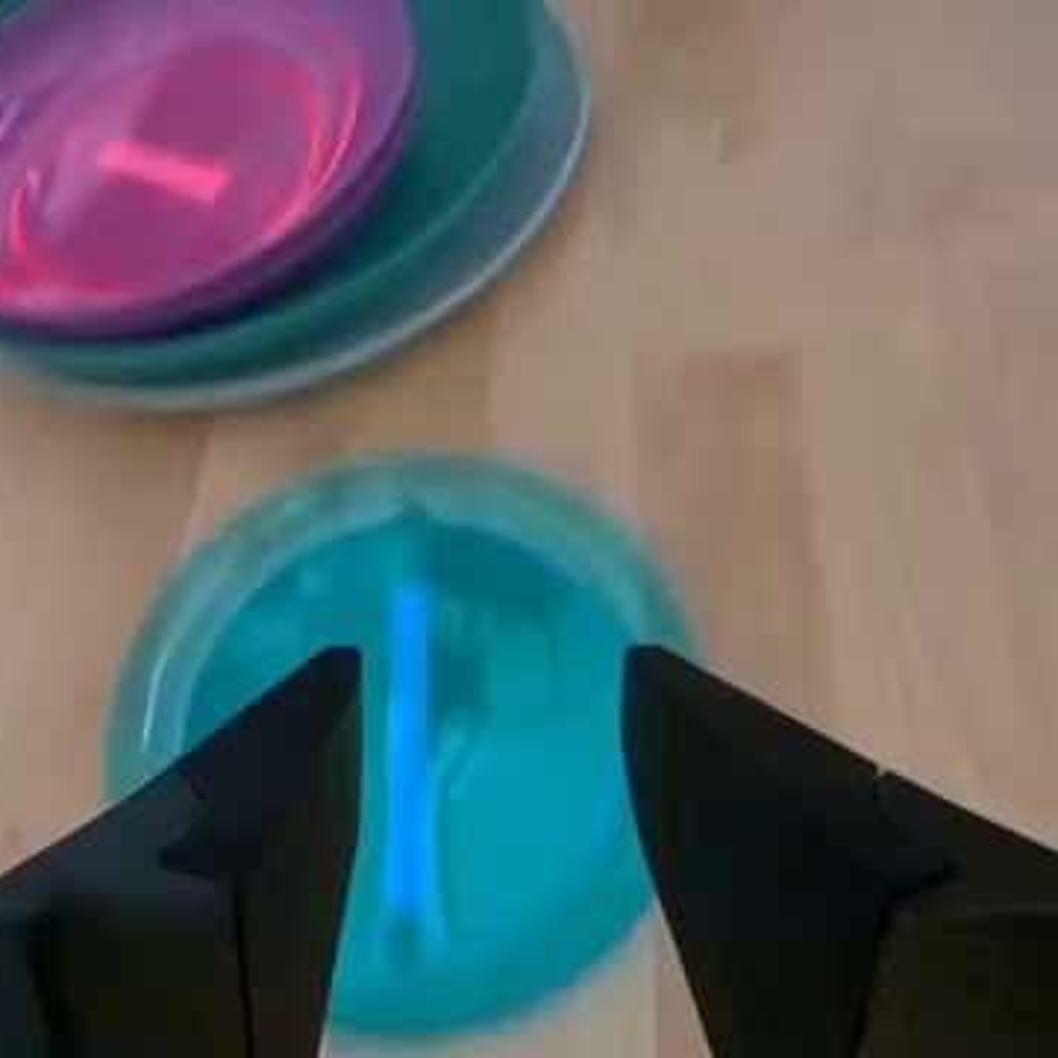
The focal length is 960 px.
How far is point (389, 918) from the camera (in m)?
0.234
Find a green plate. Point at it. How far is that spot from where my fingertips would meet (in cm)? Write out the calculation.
Where the fingertips would meet: pixel (498, 705), depth ~ 11.0 cm
Green plate: pixel (445, 533), depth ~ 28.5 cm
Ahead = object depth - fingertip depth = 28.5 - 11.0 = 17.5 cm
Right of the fingertips ~ 0.0 cm
Down from the fingertips ~ -2.1 cm
Distance = sqrt(ahead**2 + right**2 + down**2) = sqrt(17.5**2 + 0.0**2 + (-2.1)**2) = 17.6 cm
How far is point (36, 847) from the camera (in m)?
0.259
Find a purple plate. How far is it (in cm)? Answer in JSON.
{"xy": [151, 136], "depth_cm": 35.4}
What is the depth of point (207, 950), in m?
0.052
